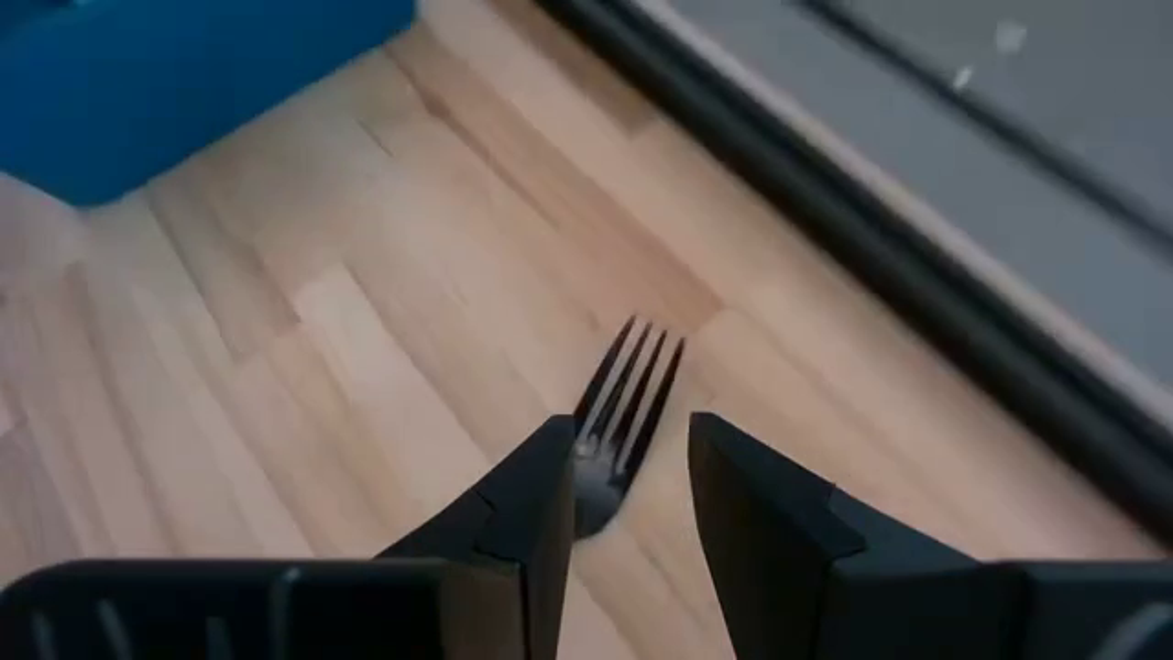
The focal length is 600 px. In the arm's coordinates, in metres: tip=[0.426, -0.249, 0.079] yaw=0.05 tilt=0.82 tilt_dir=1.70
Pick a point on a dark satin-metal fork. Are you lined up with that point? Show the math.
Dark satin-metal fork: at (624, 413)
Spot straight below the gripper: (639, 509)
Gap right in the picture ≈ -0.004 m
Gap up in the picture ≈ 0.028 m
Picture right, in the arm's axes = (cos(yaw), sin(yaw)) = (cos(0.05), sin(0.05)) = (0.999, 0.050)
Picture up, in the arm's axes = (-sin(yaw), cos(yaw)) = (-0.050, 0.999)
Move = gap right · picture right + gap up · picture up = -0.004 · (0.999, 0.050) + 0.028 · (-0.050, 0.999) = (-0.005, 0.028) m
Goal = tip + move = (0.426, -0.249) + (-0.005, 0.028) = (0.421, -0.221) m
Distance to move = √((-0.005)² + 0.028²) = 0.028 m
Lined up (within 0.02 m)? 0.028 ≥ 0.02, so no
